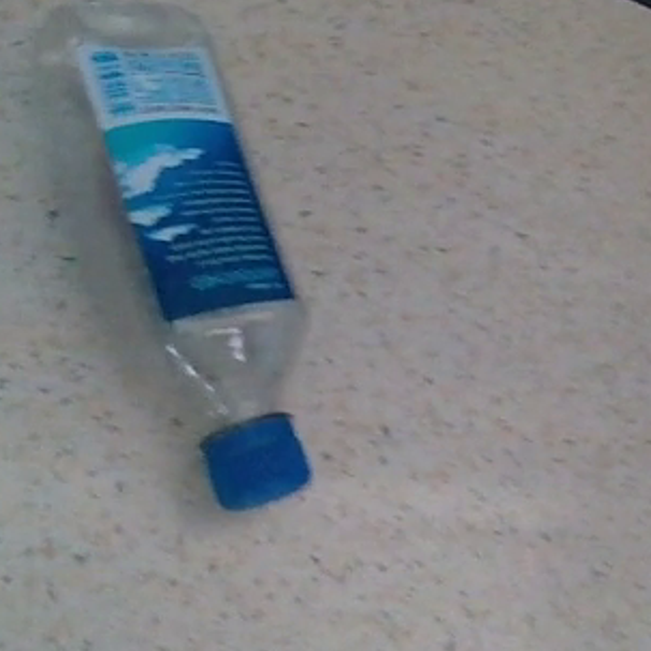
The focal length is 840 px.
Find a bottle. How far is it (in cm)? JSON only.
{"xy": [127, 63], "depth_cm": 25.0}
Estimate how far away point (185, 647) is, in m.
0.268
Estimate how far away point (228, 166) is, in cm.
25.5
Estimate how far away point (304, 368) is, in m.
0.311
